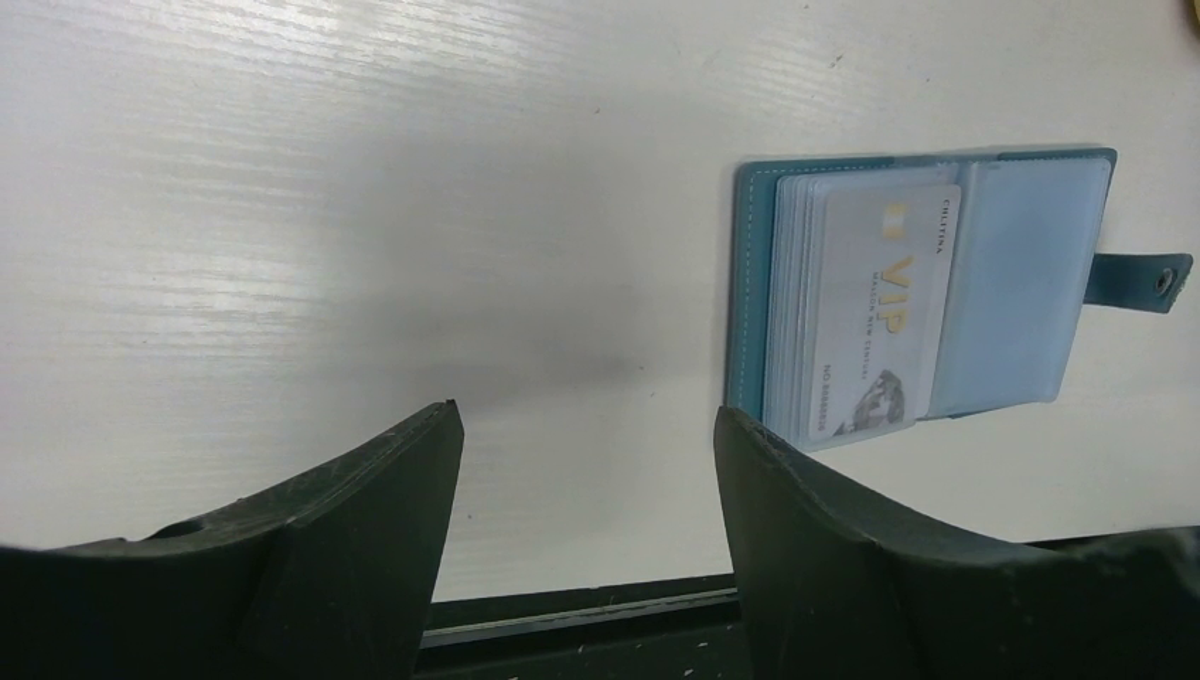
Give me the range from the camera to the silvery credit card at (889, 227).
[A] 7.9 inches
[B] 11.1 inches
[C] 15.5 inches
A
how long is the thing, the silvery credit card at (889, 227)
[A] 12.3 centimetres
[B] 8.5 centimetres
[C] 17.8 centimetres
B
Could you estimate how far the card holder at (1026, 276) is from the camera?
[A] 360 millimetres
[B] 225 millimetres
B
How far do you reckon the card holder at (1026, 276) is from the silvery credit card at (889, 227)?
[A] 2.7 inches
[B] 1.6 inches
A
